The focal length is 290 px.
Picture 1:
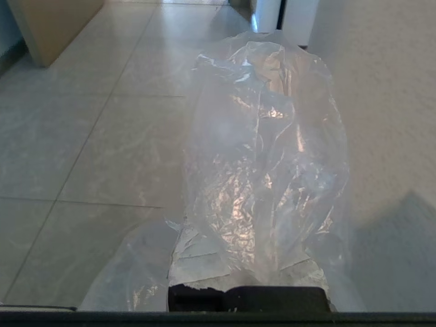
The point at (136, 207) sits 892 mm from the camera.
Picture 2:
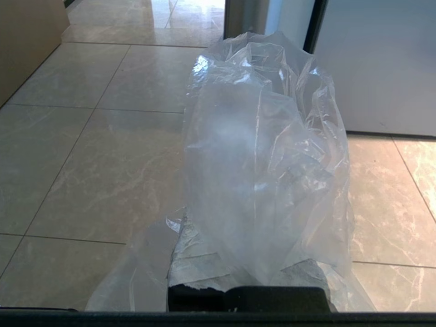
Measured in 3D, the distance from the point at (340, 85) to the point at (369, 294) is 654 mm.
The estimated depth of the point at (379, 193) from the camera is 970 mm.
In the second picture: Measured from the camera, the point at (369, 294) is 731 mm away.
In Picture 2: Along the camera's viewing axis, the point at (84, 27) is 1785 mm out.
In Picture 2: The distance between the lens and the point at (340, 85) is 1014 mm.
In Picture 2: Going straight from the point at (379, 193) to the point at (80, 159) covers 1016 mm.
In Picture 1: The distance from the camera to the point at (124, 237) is 822 mm.
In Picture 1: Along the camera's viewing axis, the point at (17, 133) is 1111 mm out.
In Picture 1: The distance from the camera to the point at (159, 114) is 1226 mm.
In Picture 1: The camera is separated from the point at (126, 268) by 757 mm.
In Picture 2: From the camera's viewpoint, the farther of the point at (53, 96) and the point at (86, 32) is the point at (86, 32).
